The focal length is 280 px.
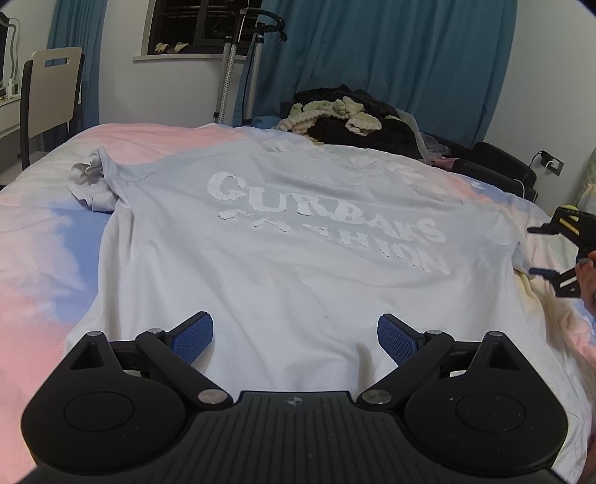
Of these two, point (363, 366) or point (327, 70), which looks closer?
point (363, 366)

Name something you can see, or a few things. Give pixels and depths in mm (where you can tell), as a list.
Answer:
- garment steamer stand [256, 61]: 1028 mm
- pale grey T-shirt [283, 238]: 276 mm
- chair [48, 93]

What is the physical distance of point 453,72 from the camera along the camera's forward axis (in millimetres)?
1307

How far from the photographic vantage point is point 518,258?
0.345 m

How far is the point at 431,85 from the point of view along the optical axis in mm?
1379

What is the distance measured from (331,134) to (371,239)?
3.391ft

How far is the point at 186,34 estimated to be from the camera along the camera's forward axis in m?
1.224

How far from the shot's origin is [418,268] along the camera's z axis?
0.959 feet

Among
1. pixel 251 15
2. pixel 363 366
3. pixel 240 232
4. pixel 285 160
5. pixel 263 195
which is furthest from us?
pixel 251 15

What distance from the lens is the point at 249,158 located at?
0.395 metres

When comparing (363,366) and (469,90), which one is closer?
(363,366)

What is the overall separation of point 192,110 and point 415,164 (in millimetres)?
1337

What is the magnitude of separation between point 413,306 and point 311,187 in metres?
0.230

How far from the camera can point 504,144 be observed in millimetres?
1397

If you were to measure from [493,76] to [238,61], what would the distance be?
1.700 meters

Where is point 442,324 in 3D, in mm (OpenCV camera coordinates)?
(141, 72, 232)

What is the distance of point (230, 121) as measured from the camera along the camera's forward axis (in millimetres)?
1308

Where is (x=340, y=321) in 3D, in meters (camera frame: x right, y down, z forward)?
(0.035, 0.054, 0.203)
